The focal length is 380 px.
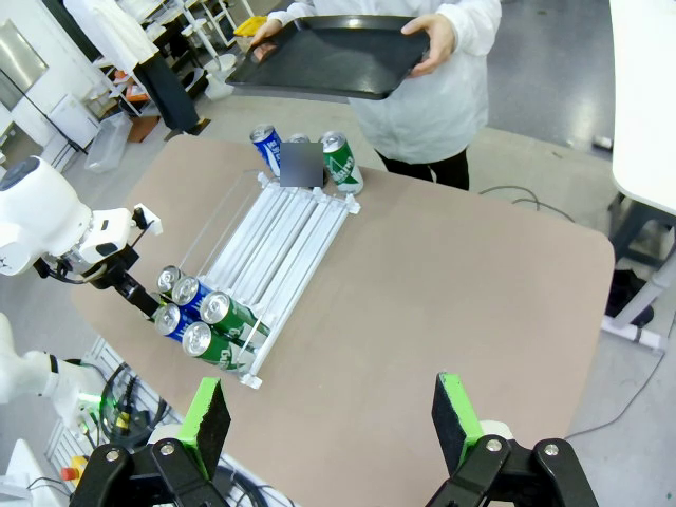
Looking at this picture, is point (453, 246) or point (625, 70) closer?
point (453, 246)

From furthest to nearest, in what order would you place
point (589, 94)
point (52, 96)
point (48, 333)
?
point (52, 96), point (48, 333), point (589, 94)

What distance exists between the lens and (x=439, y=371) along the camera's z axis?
537 millimetres

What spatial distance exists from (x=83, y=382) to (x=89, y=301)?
0.218 metres

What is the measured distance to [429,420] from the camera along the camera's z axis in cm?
50.8

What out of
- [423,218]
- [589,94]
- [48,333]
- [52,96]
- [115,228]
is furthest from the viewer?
[52,96]

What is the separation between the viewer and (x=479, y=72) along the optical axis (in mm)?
739

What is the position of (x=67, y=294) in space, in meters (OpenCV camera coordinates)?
(-2.024, 0.232, 2.367)

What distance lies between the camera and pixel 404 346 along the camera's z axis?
1.875 ft

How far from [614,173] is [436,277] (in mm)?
417

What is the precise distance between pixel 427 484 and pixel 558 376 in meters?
0.241

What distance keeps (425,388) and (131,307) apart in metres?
0.661

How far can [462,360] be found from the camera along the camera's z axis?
20.99 inches

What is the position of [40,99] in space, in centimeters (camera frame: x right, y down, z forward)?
(-311.8, -170.8, 289.2)

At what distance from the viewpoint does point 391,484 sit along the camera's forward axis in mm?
480

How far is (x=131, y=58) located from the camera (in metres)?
1.881

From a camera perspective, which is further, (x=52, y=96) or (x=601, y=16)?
(x=52, y=96)

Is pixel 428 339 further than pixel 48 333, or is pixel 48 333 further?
pixel 48 333

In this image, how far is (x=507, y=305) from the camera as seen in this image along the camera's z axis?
0.548 metres

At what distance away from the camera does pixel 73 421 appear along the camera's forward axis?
0.781m

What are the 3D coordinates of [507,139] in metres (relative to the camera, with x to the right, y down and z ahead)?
(0.864, -0.630, 1.775)

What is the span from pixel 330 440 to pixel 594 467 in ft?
3.913

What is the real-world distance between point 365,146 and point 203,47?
228.3 centimetres
